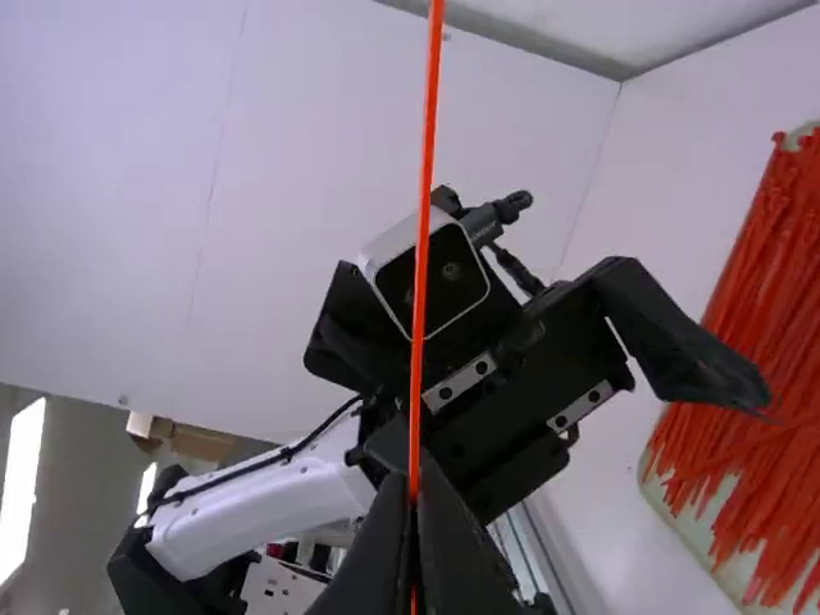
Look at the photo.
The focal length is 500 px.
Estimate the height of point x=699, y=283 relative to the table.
0.0 inches
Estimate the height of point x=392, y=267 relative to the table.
13.2 inches
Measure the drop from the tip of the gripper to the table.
12.9 inches
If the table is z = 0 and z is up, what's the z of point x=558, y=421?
9.4 inches
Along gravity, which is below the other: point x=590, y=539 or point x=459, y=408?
point x=590, y=539
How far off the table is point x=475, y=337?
11.2 inches
